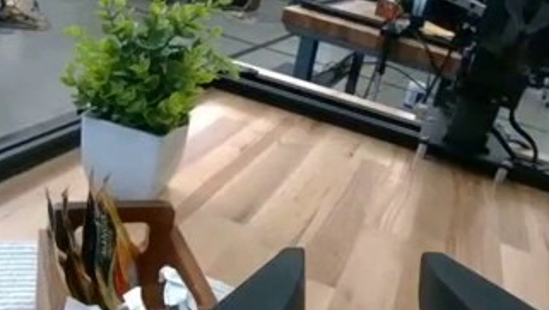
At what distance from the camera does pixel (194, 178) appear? About 54.7 cm from the camera.
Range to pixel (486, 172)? 75.9 cm.
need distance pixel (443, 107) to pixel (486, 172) Best guess: 15.5 cm.
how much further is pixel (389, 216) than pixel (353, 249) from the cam Depth difference is 7.6 cm.
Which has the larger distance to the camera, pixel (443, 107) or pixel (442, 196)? My answer is pixel (443, 107).
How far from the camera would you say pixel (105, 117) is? Around 44.5 cm.
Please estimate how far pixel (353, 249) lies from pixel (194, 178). 17.2 cm or so.
